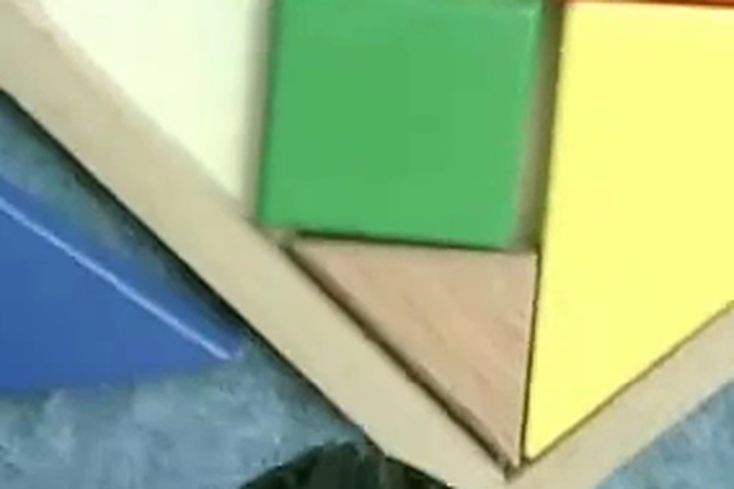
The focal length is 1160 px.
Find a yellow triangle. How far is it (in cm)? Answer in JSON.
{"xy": [719, 130], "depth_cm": 15.8}
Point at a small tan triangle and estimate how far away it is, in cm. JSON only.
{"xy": [448, 309], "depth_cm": 16.5}
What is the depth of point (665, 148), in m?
0.158
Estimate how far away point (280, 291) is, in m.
0.164
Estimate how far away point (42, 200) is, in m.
0.168
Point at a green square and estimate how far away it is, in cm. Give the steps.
Pixel: (396, 78)
Opposite edges: (268, 97), (528, 121)
Apparent size = √((528 - 268)² + (121 - 97)²) = 261 px
Real size ≈ 3.5 cm
Distance = focal length × real size / apparent size = 1160 × 3.5 / 261 = 15.6 cm
